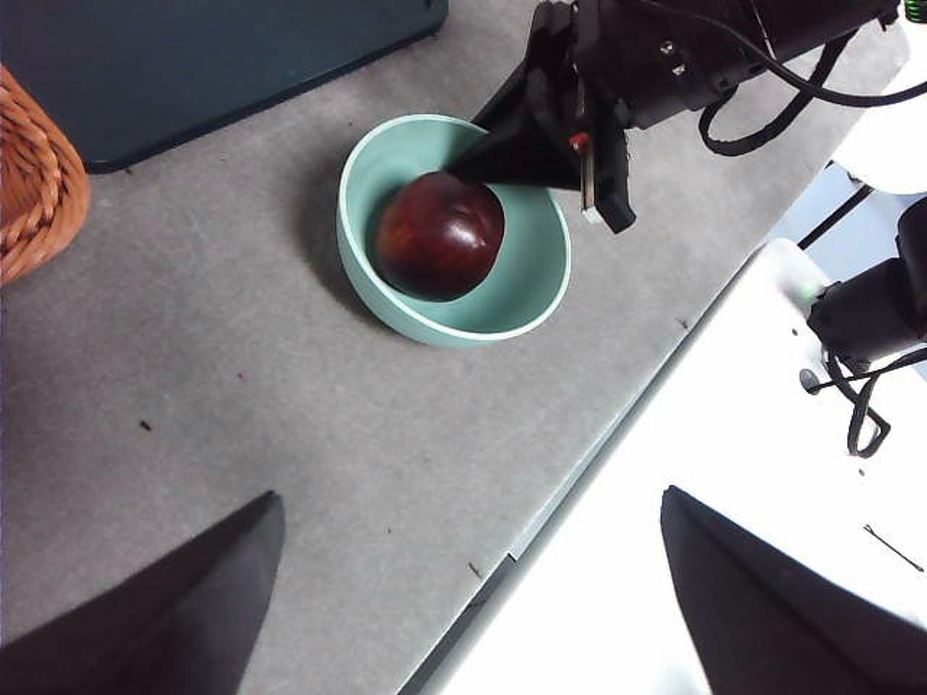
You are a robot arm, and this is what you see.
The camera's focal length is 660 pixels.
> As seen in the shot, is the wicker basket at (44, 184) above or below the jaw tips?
above
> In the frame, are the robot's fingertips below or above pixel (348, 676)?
above
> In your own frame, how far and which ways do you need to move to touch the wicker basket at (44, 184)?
0.150m left, 0.044m up and 0.129m forward
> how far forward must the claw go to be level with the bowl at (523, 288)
0.224m
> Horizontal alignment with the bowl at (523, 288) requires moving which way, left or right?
right
